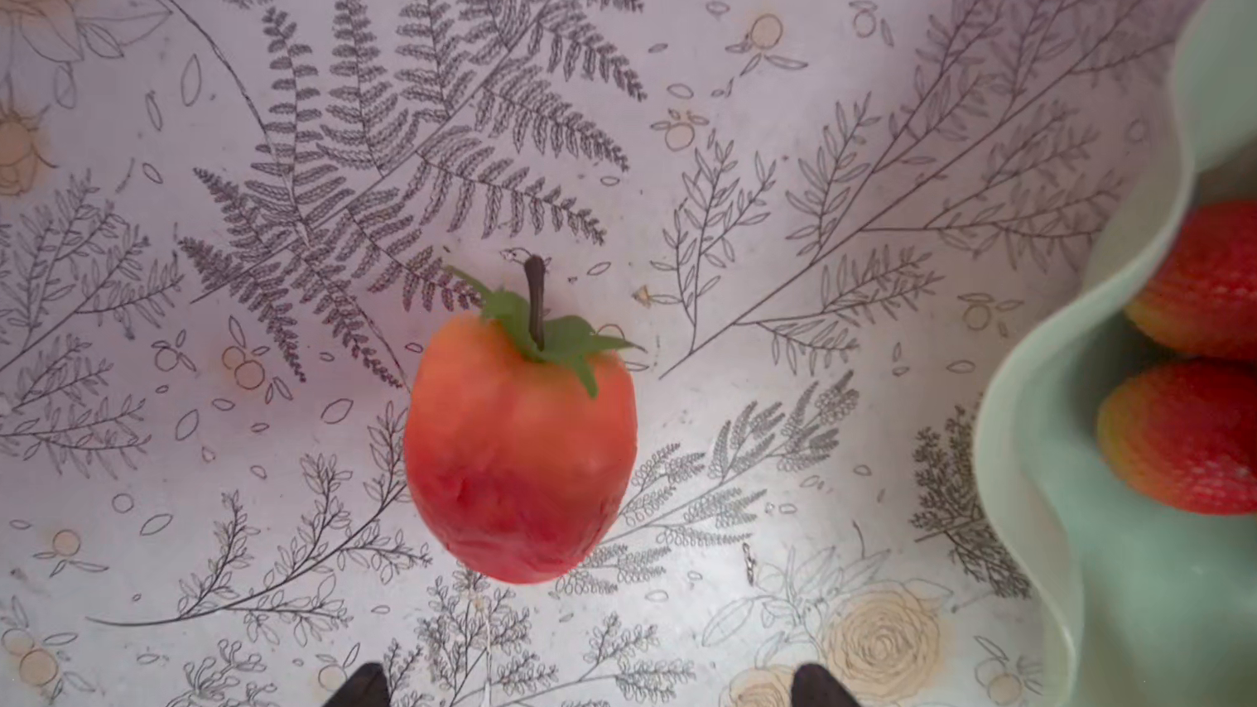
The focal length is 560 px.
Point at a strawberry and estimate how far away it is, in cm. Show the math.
Location: (1184, 416)
Edges: (1184, 509), (1194, 360)
Apparent size = sqrt((1194 - 1184)**2 + (509 - 360)**2) = 149 px
Actual size ~ 3.4 cm
Distance = focal length * actual size / apparent size = 560 * 3.4 / 149 = 12.8 cm
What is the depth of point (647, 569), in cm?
17.0
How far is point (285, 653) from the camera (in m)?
0.172
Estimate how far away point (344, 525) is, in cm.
16.6
